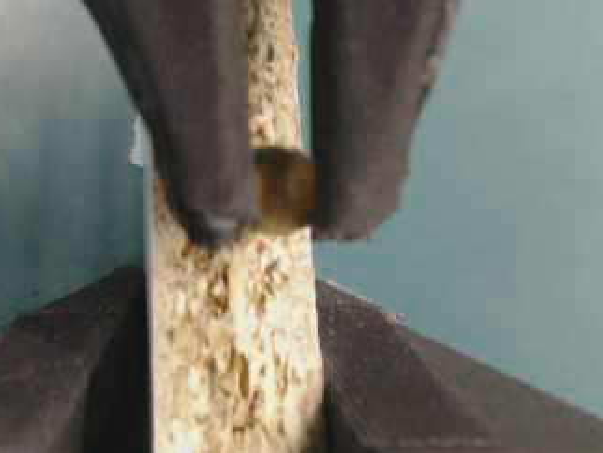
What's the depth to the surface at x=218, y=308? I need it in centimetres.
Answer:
11.4 cm
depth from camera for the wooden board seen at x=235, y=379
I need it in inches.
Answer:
4.4 in
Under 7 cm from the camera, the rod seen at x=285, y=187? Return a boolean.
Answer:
false
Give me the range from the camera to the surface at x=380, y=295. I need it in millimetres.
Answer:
175 mm
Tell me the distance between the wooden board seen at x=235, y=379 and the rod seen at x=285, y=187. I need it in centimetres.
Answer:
2.6 cm
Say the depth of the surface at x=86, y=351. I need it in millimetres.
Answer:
118 mm
